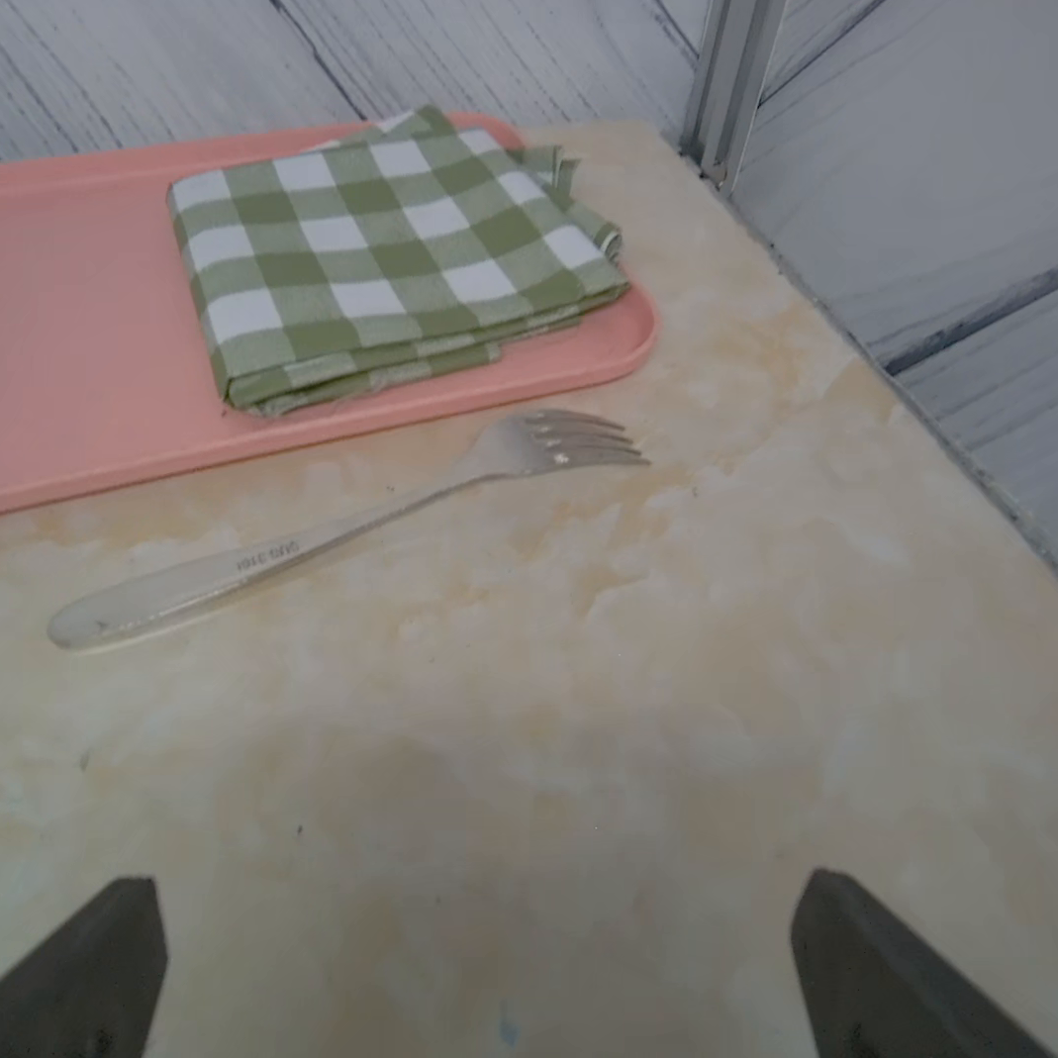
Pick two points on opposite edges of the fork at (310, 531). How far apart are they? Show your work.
Actual size ~ 18.8 cm
Edge pixels: (50, 621), (619, 425)
Apparent size = sqrt((619 - 50)**2 + (621 - 425)**2) = 602 px
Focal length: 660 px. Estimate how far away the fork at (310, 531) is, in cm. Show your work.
Distance from the camera = focal length * actual size / apparent size = 660 * 18.8 / 602 = 20.6 cm
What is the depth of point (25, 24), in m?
0.332
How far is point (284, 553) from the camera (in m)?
0.201
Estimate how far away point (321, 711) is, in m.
0.176
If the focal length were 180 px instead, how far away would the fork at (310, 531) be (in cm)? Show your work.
Distance from the camera = focal length * actual size / apparent size = 180 * 18.8 / 602 = 5.6 cm
